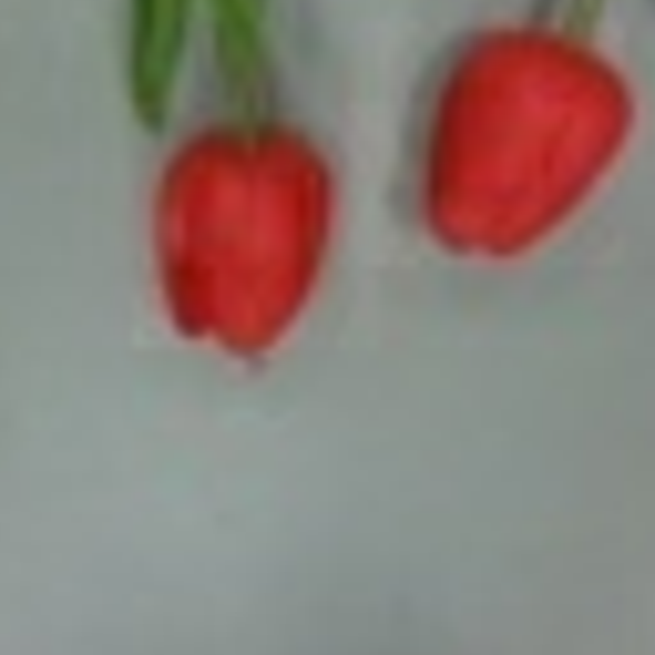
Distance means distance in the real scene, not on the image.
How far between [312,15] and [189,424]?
9.4 centimetres

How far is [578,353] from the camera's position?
1.104ft

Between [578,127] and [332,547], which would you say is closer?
[578,127]

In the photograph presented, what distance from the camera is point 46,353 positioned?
0.336 metres

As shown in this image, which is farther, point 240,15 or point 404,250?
point 404,250

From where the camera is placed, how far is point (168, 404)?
0.341 m

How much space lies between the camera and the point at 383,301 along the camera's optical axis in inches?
13.06

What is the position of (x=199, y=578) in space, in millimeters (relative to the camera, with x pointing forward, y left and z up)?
(358, 30, -58)

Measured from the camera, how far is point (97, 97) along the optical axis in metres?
0.316

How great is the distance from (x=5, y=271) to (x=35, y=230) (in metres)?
0.012

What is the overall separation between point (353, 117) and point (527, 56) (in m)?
0.042

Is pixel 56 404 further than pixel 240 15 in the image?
Yes

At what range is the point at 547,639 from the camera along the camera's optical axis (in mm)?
364

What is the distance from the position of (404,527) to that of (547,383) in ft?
0.155

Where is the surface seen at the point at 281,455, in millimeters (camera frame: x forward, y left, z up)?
(346, 10, -29)

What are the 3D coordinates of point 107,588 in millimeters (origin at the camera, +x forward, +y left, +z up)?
(359, 51, -61)

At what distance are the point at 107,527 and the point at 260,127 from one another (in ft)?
0.342

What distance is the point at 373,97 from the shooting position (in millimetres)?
316

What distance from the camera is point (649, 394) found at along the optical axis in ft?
1.115

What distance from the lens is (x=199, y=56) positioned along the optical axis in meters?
0.312
